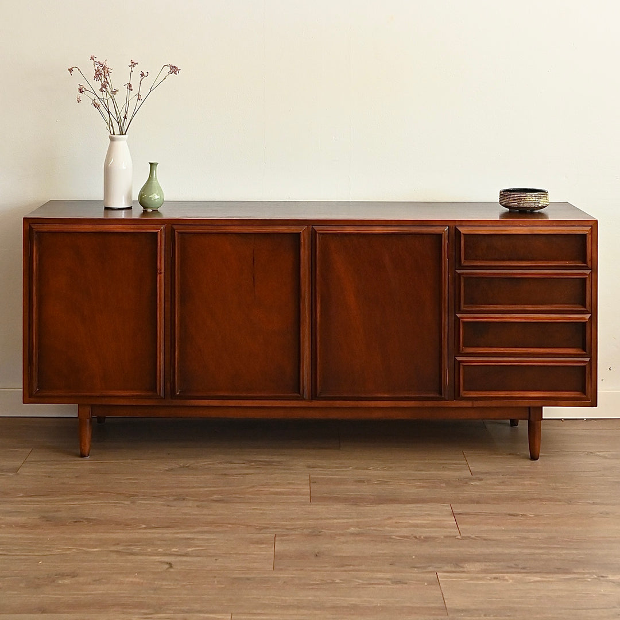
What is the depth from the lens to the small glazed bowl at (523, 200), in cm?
278.7
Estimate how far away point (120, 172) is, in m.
2.828
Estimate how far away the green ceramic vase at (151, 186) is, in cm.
279.1
